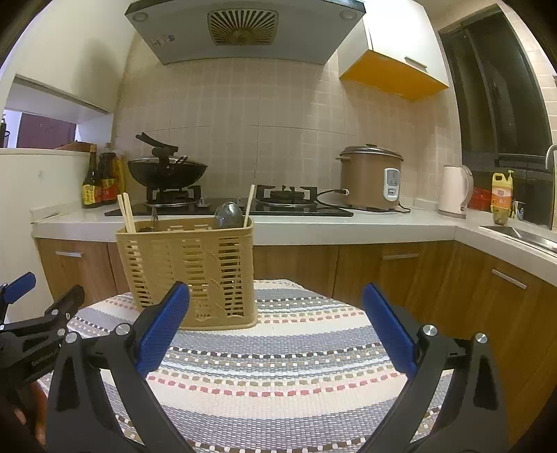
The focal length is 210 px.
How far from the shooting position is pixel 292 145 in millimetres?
1000

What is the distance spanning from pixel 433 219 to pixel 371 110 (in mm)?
730

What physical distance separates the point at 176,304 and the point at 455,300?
0.834 meters

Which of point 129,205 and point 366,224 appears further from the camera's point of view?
point 366,224

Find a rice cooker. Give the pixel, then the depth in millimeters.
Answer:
(373, 178), 728 millimeters

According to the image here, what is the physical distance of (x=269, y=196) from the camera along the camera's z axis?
30.58 inches

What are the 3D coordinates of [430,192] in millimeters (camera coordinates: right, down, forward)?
(887, -197, 1003)

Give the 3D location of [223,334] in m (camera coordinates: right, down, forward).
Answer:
(-0.073, 0.147, 0.261)

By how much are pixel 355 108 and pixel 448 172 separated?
0.598m

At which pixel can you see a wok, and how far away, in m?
[167, 171], 0.586 m

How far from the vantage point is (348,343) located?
0.239 m

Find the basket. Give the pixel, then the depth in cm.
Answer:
[191, 272], 24.4 cm

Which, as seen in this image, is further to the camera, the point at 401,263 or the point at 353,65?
the point at 353,65

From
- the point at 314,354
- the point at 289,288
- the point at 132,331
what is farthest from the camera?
the point at 289,288

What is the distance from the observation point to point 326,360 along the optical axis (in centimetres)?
21.5

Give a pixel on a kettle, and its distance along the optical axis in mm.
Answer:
(456, 190), 709 mm

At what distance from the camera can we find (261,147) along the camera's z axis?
986 mm

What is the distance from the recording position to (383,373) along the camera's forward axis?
180 mm

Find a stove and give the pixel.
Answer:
[285, 206]

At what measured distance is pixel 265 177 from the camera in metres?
1.020

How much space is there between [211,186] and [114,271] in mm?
646

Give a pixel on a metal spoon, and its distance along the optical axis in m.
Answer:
(228,215), 0.299 m

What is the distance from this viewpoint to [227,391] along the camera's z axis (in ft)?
0.557
